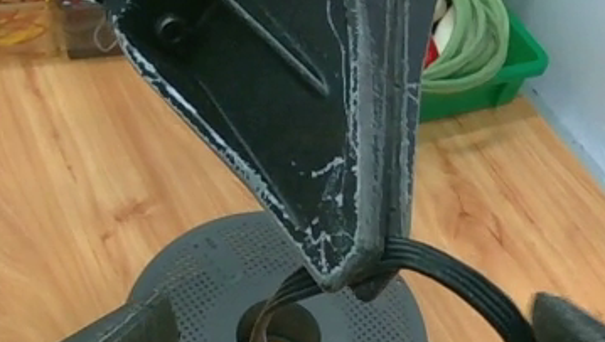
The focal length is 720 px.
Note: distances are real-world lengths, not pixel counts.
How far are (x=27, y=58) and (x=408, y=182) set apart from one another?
0.623m

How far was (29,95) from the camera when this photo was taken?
25.87 inches

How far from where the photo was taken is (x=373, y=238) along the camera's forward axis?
0.122 m

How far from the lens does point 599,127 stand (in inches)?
27.99

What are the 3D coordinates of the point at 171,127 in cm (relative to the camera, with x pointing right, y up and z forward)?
(-11.5, 3.8, 65.5)

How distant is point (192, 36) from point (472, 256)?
487 mm

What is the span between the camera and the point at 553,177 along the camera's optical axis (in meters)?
0.686

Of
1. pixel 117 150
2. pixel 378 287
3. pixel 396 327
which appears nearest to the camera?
pixel 378 287

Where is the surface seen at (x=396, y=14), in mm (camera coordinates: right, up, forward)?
(18, 29, 139)

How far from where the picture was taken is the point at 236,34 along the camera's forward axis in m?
0.158

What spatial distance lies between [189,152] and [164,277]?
0.182 meters

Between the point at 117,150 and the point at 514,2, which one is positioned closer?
the point at 117,150

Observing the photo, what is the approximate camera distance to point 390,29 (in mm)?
135

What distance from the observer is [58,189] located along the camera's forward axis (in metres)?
0.596

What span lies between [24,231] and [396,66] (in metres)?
0.491

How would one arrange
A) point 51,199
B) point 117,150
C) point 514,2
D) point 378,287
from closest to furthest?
point 378,287
point 51,199
point 117,150
point 514,2

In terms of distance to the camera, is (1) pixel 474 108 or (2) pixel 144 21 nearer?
(2) pixel 144 21

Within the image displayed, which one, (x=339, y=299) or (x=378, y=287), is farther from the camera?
(x=339, y=299)

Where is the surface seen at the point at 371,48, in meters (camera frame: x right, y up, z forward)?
(0.013, 0.022, 0.130)

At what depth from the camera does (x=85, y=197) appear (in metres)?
0.593

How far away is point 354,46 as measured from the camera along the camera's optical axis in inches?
5.14

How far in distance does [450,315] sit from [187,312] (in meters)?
0.220

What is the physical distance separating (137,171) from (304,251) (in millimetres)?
510
